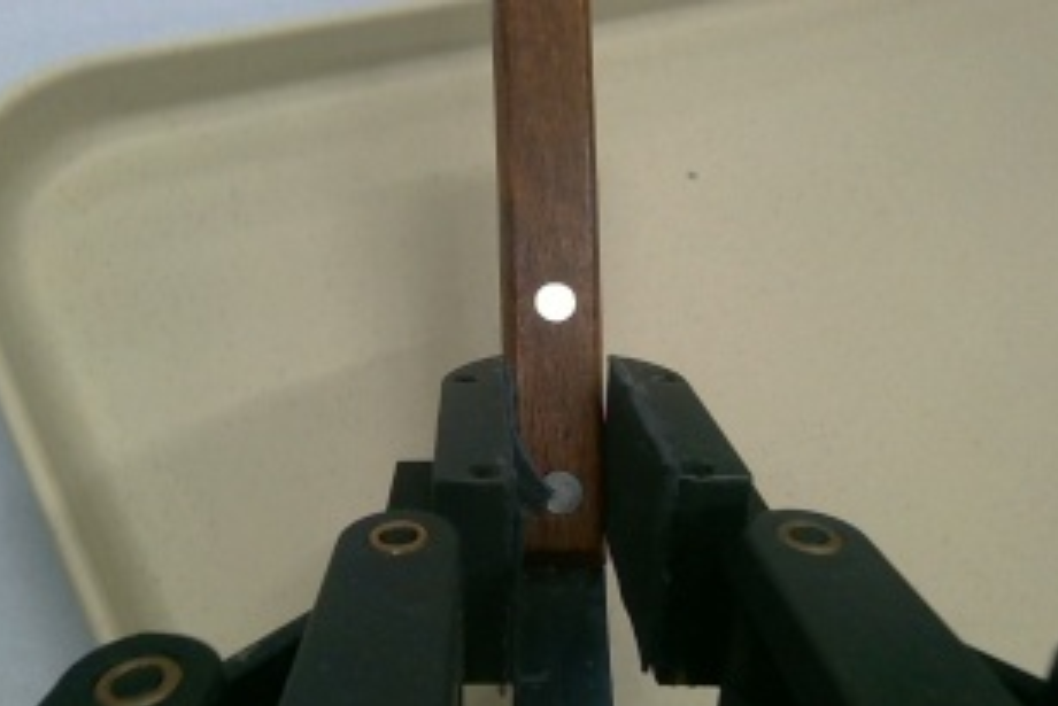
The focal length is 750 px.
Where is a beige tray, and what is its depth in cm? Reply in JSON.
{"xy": [904, 177], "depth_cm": 19.9}
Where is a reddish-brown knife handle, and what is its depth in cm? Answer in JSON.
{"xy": [546, 249], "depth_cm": 10.0}
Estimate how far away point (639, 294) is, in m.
0.16
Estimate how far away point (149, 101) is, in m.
0.14
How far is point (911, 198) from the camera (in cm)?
19.6
